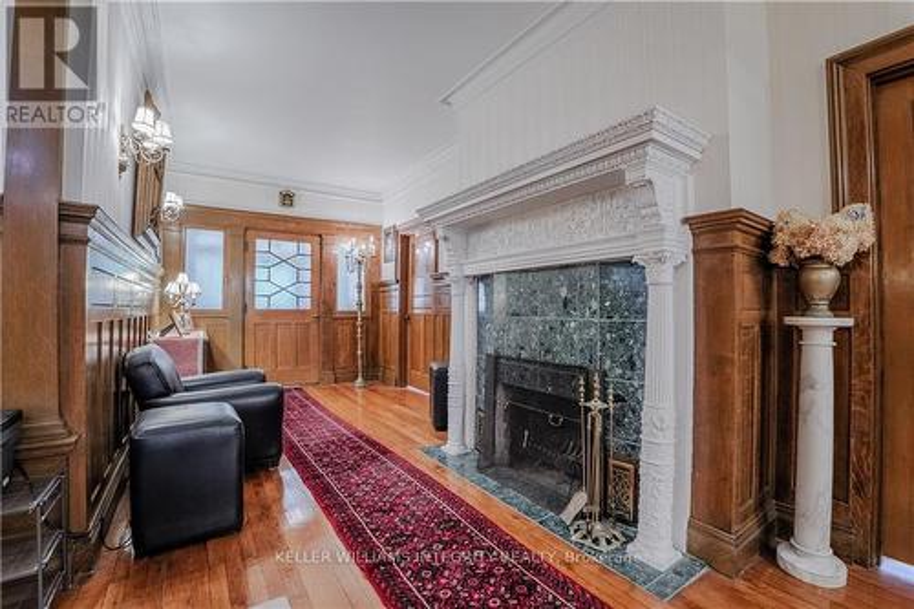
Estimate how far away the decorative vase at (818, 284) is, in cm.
184.1
